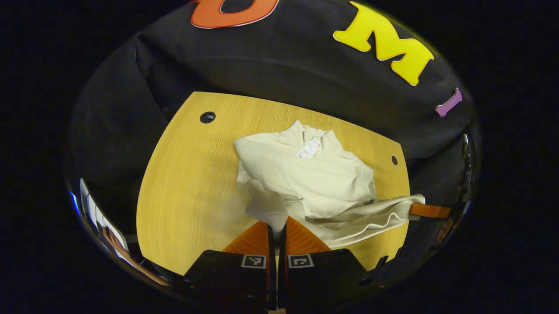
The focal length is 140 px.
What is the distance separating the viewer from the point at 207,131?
347mm

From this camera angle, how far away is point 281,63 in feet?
1.013

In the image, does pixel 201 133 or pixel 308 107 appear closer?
pixel 201 133

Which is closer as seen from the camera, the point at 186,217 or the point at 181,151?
the point at 186,217

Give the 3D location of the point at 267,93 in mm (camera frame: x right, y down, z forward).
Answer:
(-38, -250, 420)

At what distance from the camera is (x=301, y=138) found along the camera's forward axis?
0.359 meters

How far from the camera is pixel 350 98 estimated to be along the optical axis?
1.258 ft

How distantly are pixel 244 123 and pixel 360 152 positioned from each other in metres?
0.390

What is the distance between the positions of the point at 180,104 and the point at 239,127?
0.377 metres

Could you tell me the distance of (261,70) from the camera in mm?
334

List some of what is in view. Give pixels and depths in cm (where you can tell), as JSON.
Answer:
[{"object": "yellow desk", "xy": [188, 174], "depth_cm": 29.1}, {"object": "ribbed hem", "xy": [349, 226]}, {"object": "cream garment", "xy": [314, 178]}]

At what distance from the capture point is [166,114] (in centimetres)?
47.4

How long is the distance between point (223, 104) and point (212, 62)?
0.572 feet

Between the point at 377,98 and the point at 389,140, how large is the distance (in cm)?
29.5

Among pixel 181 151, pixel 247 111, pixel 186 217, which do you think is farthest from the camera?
pixel 247 111

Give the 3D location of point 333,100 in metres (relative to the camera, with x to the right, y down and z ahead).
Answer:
(0.186, -0.227, 0.407)

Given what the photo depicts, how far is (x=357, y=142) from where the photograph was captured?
43.8 centimetres

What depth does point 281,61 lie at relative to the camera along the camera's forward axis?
0.985 ft
